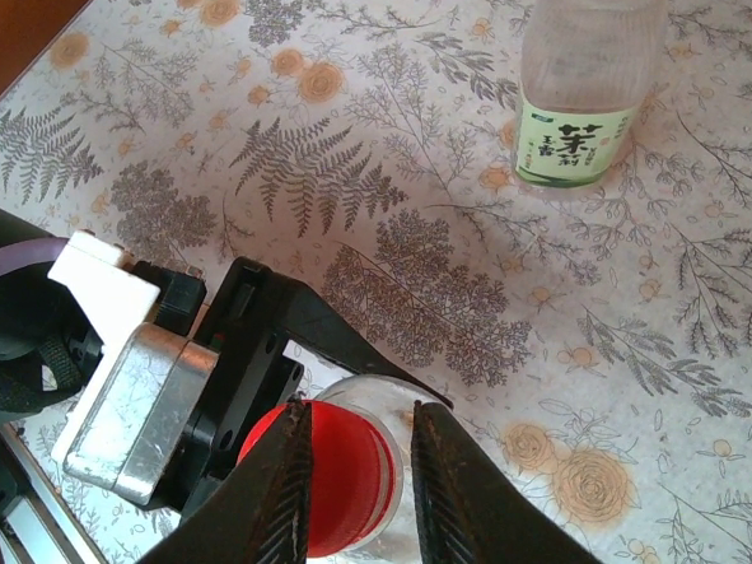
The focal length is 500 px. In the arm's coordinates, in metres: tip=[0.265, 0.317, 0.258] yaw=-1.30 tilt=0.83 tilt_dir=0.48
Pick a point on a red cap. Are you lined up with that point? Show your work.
Red cap: pixel (346, 475)
Where the gripper would land, going straight down: (373, 429)
Offset right in the picture: about -0.006 m
Offset up in the picture: about -0.009 m
Picture right, in the arm's axes = (cos(yaw), sin(yaw)) = (cos(-1.30), sin(-1.30)) = (0.267, -0.964)
Picture up, in the arm's axes = (-sin(yaw), cos(yaw)) = (0.964, 0.267)
Move = offset right * picture right + offset up * picture up = -0.006 * (0.267, -0.964) + (-0.009) * (0.964, 0.267) = (-0.010, 0.003) m
New position = tip + move = (0.265, 0.317) + (-0.010, 0.003) = (0.255, 0.320) m
Distance to move = sqrt((-0.010)^2 + 0.003^2) = 0.010 m
Lined up (within 0.02 m)? 0.010 < 0.02, so yes
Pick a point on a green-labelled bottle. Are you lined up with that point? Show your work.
Green-labelled bottle: pixel (582, 74)
Where the gripper would land, going straight down: (373, 429)
Offset right in the picture: about 0.082 m
Offset up in the picture: about 0.152 m
Picture right, in the arm's axes = (cos(yaw), sin(yaw)) = (cos(-1.30), sin(-1.30)) = (0.267, -0.964)
Picture up, in the arm's axes = (-sin(yaw), cos(yaw)) = (0.964, 0.267)
Move = offset right * picture right + offset up * picture up = 0.082 * (0.267, -0.964) + 0.152 * (0.964, 0.267) = (0.168, -0.038) m
New position = tip + move = (0.265, 0.317) + (0.168, -0.038) = (0.433, 0.279) m
Distance to move = sqrt(0.168^2 + (-0.038)^2) = 0.172 m
Lined up (within 0.02 m)? 0.172 >= 0.02, so no
